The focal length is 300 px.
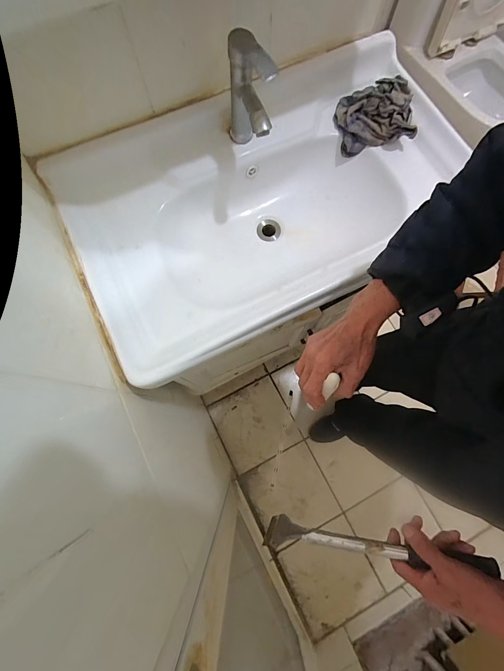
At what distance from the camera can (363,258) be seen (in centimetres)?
56.7

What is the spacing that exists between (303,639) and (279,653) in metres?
0.12

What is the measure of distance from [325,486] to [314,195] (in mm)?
1051

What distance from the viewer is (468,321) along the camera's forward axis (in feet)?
1.44

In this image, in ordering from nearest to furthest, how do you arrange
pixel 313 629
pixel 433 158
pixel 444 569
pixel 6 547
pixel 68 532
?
pixel 6 547, pixel 68 532, pixel 444 569, pixel 433 158, pixel 313 629

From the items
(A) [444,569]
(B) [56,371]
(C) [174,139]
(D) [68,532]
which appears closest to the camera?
(D) [68,532]

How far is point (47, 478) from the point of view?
23.4 cm

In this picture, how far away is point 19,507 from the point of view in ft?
0.65

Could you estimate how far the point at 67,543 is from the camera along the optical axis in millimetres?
220

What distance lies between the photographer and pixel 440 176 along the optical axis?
2.160 feet

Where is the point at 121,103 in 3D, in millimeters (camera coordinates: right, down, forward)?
(-234, -418, 534)

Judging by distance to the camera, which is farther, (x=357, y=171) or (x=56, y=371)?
(x=357, y=171)

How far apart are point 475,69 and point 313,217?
3.978ft

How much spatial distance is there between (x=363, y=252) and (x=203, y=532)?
596mm

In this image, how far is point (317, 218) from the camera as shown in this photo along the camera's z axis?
751mm

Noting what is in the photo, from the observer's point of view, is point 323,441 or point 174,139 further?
point 323,441

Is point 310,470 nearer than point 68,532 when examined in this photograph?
No

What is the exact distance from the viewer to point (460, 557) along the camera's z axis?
372 mm

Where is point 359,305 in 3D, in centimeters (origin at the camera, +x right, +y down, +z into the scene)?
(14.2, -3.9, 39.3)

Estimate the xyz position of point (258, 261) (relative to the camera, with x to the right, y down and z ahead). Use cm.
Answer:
(1.7, -18.5, 73.9)

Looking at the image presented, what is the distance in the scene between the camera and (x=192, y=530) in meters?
0.47

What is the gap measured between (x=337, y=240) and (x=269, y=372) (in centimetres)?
67.6

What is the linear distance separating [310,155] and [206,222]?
28.0cm
